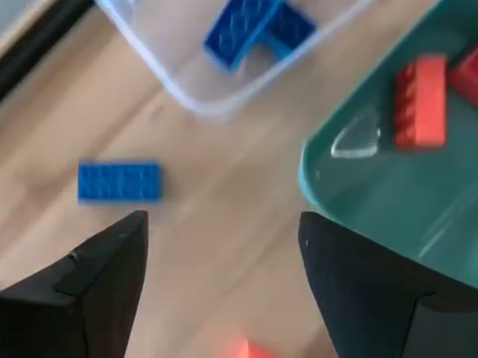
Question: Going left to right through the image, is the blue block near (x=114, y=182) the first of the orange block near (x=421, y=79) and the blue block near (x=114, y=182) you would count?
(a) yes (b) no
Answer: (a) yes

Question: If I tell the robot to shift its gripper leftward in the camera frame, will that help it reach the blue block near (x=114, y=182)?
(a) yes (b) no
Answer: (a) yes

